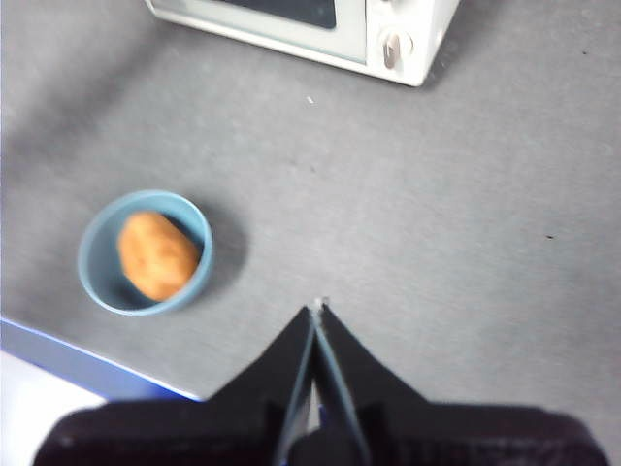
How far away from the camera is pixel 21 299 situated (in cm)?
45.3

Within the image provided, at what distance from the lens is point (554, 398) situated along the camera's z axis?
0.369 m

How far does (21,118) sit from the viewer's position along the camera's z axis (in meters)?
0.555

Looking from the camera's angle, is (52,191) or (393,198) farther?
(52,191)

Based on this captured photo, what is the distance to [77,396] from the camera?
40.9 centimetres

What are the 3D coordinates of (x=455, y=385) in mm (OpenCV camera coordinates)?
(119, 134, 381)

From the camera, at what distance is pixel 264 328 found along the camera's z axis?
417mm

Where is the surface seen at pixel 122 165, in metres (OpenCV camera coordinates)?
(-0.227, -0.077, 0.511)

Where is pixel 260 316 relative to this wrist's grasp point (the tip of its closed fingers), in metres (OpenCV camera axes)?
(-0.056, 0.056, 0.289)

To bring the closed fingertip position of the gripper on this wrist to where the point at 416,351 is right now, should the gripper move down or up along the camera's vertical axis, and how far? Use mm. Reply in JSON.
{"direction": "down", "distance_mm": 83}

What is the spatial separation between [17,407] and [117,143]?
0.297m

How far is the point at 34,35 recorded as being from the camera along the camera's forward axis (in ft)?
2.027

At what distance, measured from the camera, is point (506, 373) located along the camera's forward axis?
1.248 feet

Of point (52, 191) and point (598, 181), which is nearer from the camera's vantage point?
point (598, 181)

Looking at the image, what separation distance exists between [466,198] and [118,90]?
0.444 metres

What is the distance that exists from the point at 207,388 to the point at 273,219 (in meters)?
0.176

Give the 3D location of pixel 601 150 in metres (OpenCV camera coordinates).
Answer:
(0.295, -0.084, 0.458)

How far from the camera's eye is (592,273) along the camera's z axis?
40.7 cm

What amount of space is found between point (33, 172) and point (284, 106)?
30.7 cm

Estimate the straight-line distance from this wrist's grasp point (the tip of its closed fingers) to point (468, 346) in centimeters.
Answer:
30.2

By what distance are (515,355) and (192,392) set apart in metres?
0.290

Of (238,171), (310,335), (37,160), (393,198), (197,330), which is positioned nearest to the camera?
(310,335)

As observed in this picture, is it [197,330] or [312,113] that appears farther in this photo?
[312,113]

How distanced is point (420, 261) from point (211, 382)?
0.228 metres

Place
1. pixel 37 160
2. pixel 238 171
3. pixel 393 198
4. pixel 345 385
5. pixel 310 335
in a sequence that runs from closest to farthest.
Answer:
pixel 345 385 → pixel 310 335 → pixel 393 198 → pixel 238 171 → pixel 37 160

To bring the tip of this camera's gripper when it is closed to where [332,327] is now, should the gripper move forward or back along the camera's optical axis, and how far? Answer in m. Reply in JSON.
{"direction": "back", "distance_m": 0.020}

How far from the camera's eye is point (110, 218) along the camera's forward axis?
16.71 inches
